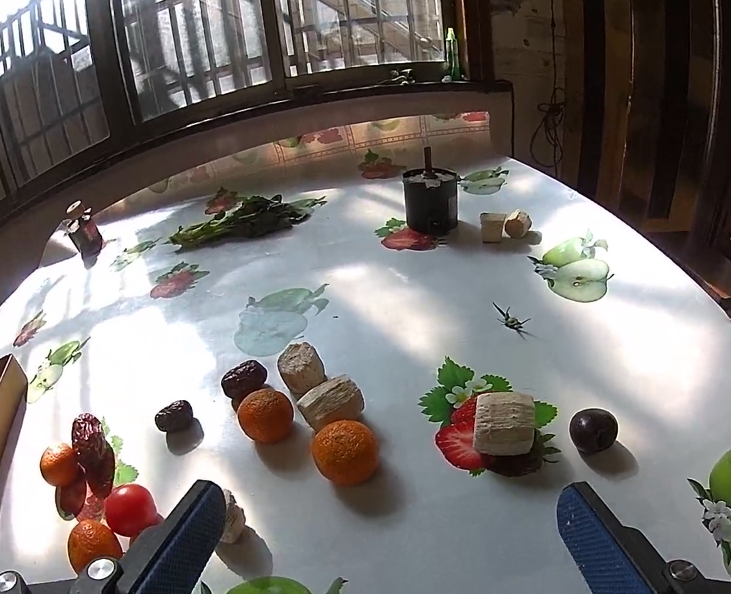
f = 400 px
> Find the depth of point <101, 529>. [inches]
About 5.9 in.
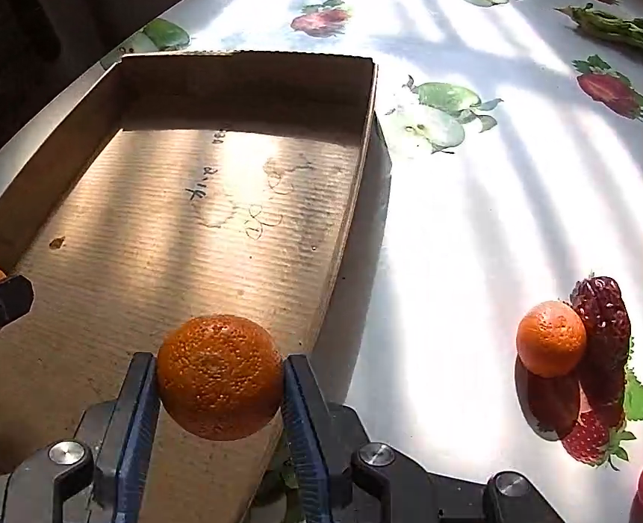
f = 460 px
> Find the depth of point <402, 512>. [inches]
About 2.6 in.
